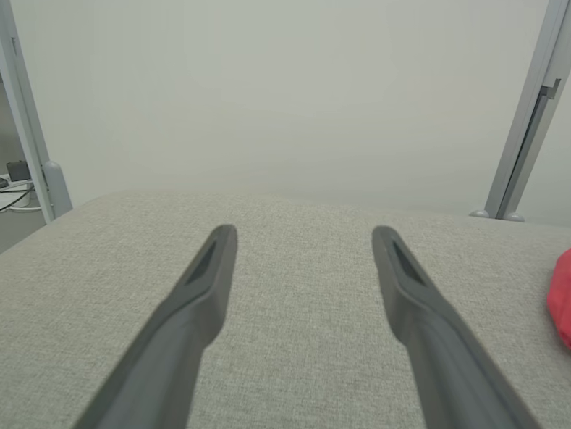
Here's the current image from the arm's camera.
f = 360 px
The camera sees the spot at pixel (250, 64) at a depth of 67.0 centimeters.
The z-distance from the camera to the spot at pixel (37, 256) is 34.4 centimeters.
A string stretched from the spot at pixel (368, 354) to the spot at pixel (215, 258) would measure 18.0 centimeters.
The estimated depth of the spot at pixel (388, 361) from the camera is 22.6 centimeters.
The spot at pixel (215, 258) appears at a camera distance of 8.9 centimeters.
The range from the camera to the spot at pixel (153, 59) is 70.6 centimeters.
